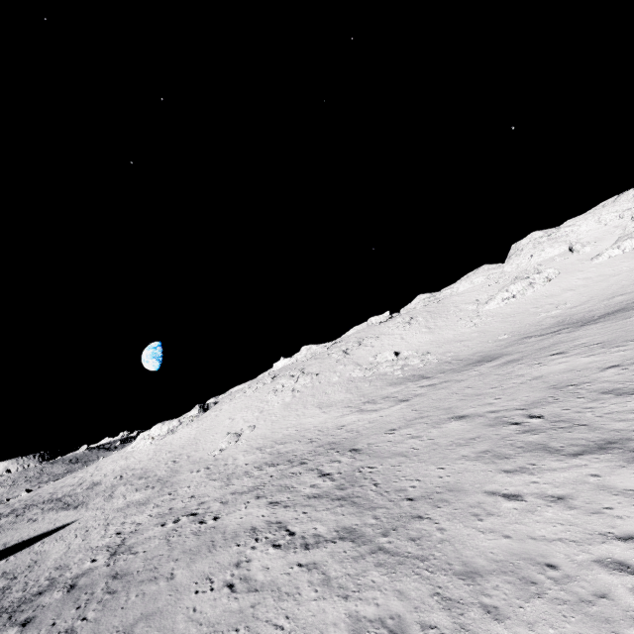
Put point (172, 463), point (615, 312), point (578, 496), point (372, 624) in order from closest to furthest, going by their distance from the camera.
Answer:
point (372, 624)
point (578, 496)
point (615, 312)
point (172, 463)

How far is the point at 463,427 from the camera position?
17.1 meters

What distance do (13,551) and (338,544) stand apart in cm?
3017

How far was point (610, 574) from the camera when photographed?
7301 mm

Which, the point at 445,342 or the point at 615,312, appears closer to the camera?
the point at 615,312

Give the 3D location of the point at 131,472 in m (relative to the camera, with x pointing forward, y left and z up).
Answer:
(38.62, 22.63, -18.89)

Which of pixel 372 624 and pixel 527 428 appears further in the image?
pixel 527 428

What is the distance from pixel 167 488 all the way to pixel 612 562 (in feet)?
102

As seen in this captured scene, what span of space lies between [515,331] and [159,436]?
2073 inches

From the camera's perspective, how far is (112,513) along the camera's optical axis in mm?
27203

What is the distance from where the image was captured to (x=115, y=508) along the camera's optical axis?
92.6ft

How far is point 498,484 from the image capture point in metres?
11.7

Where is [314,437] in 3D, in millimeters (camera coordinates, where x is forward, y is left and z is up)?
(26562, 208, -10085)

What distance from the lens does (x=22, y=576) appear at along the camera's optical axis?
20.0 meters

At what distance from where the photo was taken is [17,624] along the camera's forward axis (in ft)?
44.9

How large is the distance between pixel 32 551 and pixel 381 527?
2882 centimetres

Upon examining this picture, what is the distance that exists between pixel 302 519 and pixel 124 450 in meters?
58.0

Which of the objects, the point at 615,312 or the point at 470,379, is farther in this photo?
the point at 615,312

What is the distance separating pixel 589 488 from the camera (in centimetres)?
995

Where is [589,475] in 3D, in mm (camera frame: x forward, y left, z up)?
(10461, -9006, -5247)

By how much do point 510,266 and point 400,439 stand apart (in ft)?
180

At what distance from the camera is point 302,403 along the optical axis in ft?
124

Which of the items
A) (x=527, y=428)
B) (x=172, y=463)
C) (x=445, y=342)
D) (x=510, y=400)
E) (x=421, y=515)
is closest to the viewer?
(x=421, y=515)
